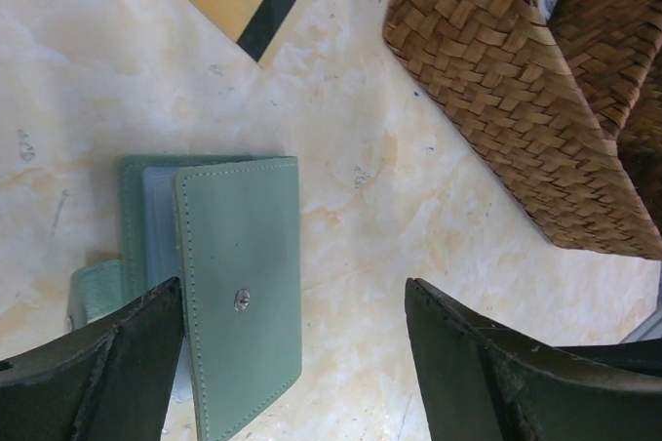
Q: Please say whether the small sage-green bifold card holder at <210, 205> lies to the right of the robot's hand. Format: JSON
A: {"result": false}
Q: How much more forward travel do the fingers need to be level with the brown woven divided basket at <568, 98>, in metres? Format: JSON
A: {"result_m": 0.091}
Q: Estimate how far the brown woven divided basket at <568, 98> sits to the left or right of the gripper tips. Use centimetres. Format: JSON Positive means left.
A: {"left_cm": -12.6}
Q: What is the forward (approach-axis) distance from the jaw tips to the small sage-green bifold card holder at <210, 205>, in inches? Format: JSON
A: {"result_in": 0.7}
